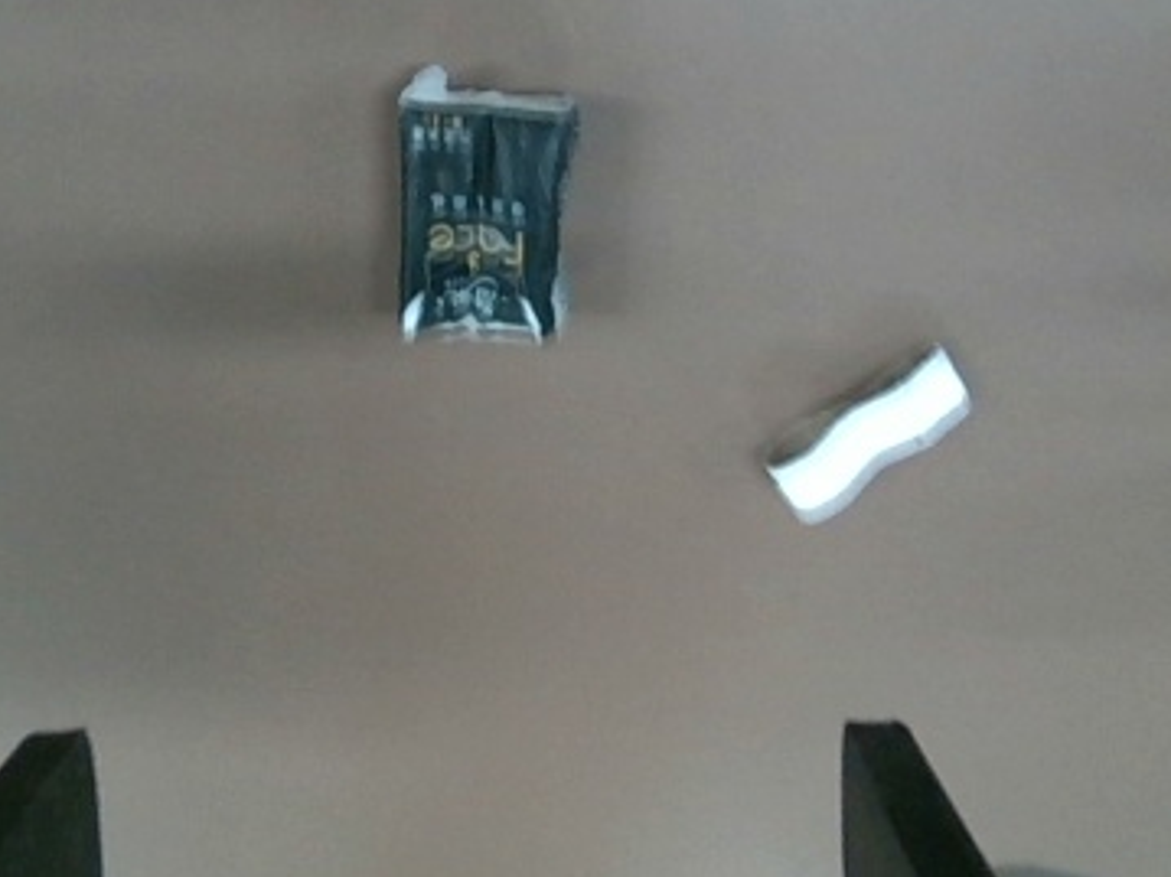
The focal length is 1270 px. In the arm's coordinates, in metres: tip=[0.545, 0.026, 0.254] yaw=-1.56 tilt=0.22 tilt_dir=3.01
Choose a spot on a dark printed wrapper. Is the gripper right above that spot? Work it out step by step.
Dark printed wrapper: at (487, 154)
Where the gripper would land: (534, 240)
Error right in the image ≈ -0.014 m
Error up in the image ≈ 0.025 m
Image right, in the arm's axes = (cos(yaw), sin(yaw)) = (cos(-1.56), sin(-1.56)) = (0.011, -1.000)
Image up, in the arm's axes = (-sin(yaw), cos(yaw)) = (1.000, 0.011)
Move = error right · image right + error up · image up = -0.014 · (0.011, -1.000) + 0.025 · (1.000, 0.011) = (0.025, 0.014) m
Target = tip + move = (0.545, 0.026) + (0.025, 0.014) = (0.570, 0.040) m
Distance to move = √(0.025² + 0.014²) = 0.029 m
Lined up (within 0.02 m)? 0.029 ≥ 0.02, so no
